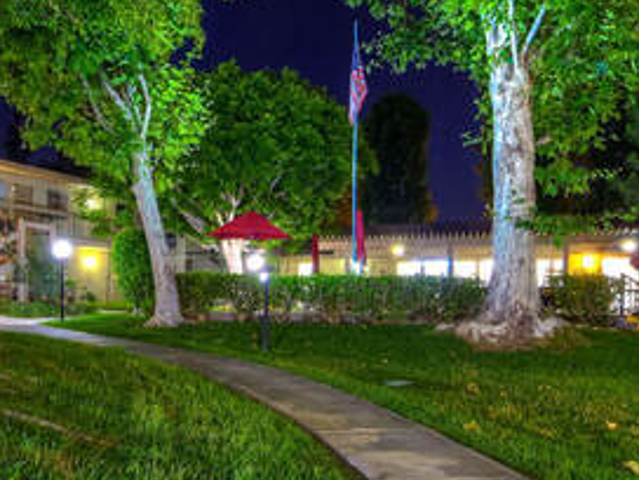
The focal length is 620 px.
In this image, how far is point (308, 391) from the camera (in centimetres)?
804

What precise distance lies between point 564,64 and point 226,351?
869cm

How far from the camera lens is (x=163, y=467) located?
439 cm

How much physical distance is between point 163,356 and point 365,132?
40790 millimetres

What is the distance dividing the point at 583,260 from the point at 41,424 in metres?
29.3

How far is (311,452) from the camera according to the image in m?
5.21

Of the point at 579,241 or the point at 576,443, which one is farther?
the point at 579,241

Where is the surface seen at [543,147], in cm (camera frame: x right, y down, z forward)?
(530, -214, 1647)

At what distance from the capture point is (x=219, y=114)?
25.9 meters

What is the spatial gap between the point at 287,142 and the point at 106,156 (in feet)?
37.9

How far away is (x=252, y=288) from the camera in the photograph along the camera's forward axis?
1754 cm

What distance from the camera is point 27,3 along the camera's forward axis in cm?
738

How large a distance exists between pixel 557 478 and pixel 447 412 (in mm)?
2349

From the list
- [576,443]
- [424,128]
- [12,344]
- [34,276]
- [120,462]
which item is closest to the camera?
[120,462]

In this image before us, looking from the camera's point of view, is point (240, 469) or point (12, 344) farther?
point (12, 344)

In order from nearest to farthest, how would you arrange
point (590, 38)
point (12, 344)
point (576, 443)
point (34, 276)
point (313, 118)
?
1. point (576, 443)
2. point (12, 344)
3. point (590, 38)
4. point (34, 276)
5. point (313, 118)

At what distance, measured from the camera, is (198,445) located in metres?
5.05

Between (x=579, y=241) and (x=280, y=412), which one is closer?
(x=280, y=412)

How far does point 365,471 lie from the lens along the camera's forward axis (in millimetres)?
4730

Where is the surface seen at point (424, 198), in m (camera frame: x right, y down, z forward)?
(7.74, -2.91, 50.88)

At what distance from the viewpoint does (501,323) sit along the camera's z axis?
1344cm

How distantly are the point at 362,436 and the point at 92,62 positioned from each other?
6457 mm

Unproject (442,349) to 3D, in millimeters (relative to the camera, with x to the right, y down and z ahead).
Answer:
(2390, 2249, 12802)
